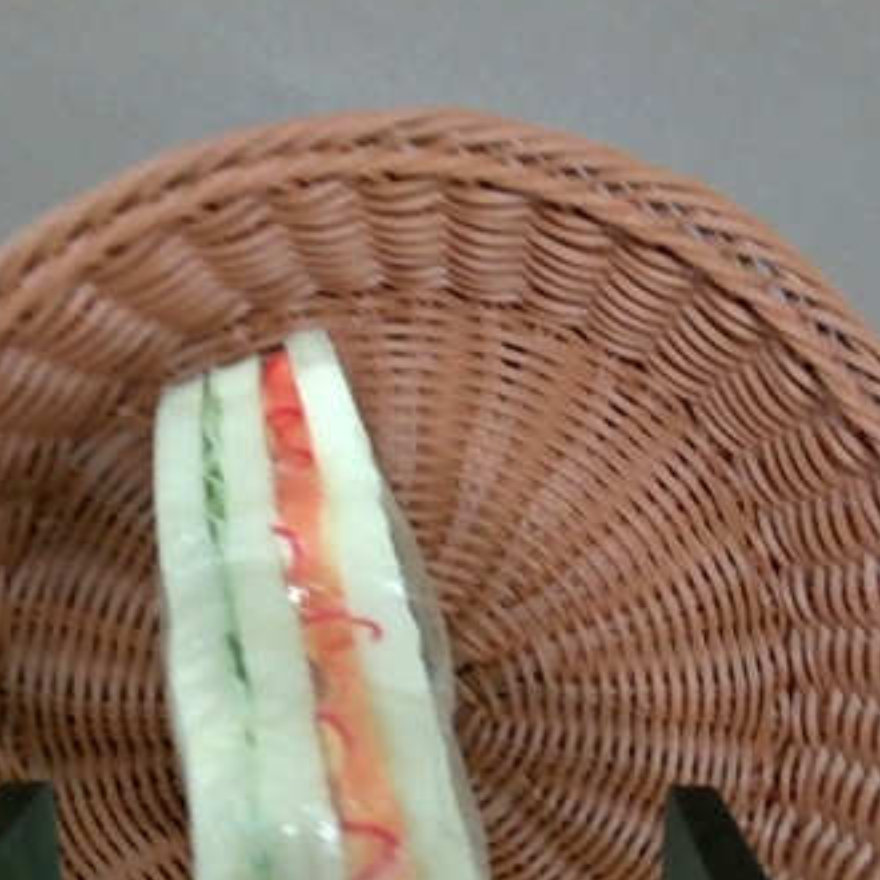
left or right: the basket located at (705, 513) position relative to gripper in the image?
right
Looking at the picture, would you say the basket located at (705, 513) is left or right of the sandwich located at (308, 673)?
right
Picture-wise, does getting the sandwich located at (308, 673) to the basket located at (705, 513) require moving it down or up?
up
